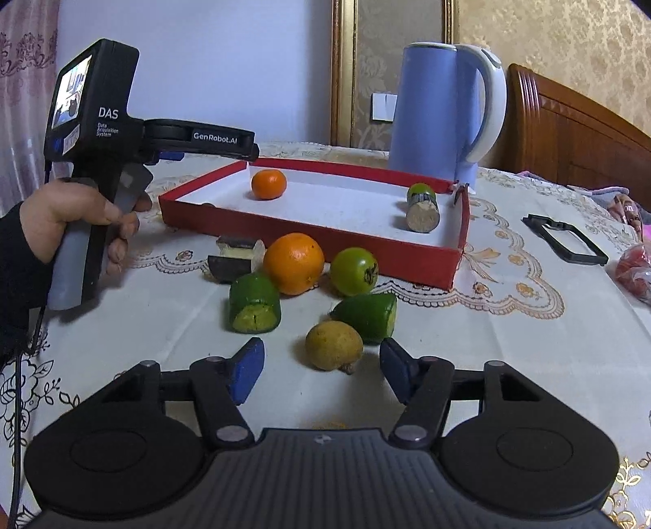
Q: what is distance of the spot at x=211, y=336 to the camera
Give it in inches.
A: I'd say 7.2 in.
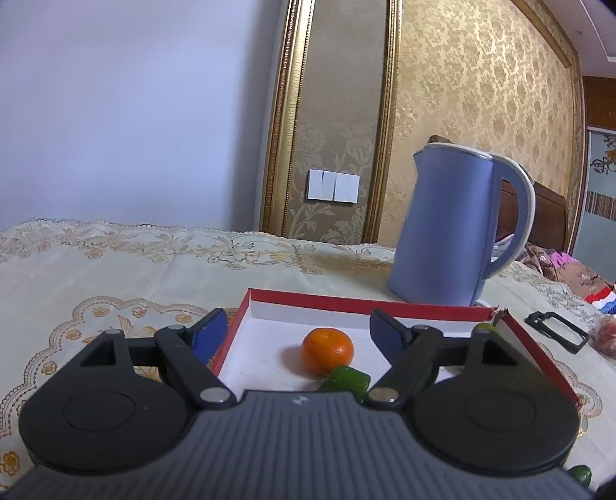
Q: what is distance of the spot at x=399, y=277 to the camera
Give it in inches.
A: I'd say 16.0 in.
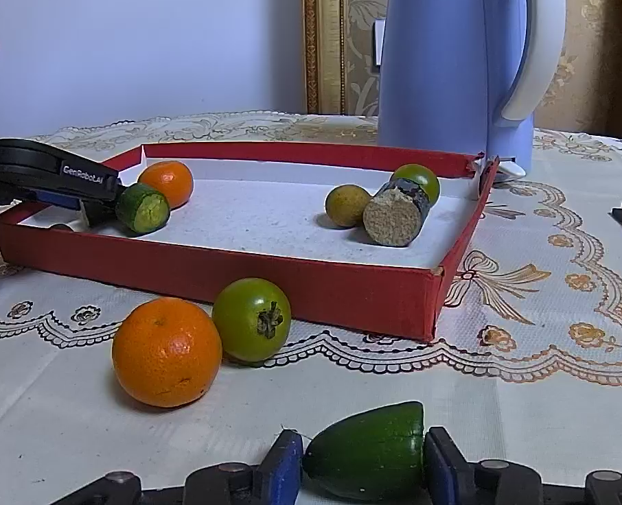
Q: what is distance of the spot at x=182, y=206 to the camera
Give it in inches.
A: I'd say 15.4 in.
